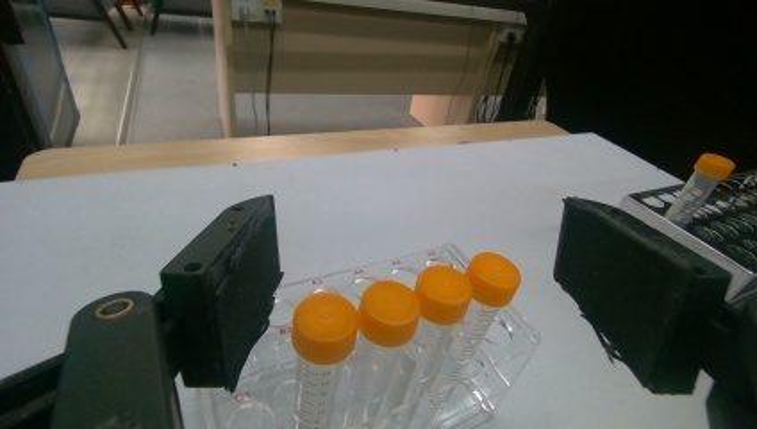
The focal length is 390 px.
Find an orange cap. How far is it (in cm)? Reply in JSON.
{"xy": [324, 329], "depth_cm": 11.9}
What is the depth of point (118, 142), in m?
1.738
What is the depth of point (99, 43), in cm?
281.6
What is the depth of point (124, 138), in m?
1.776
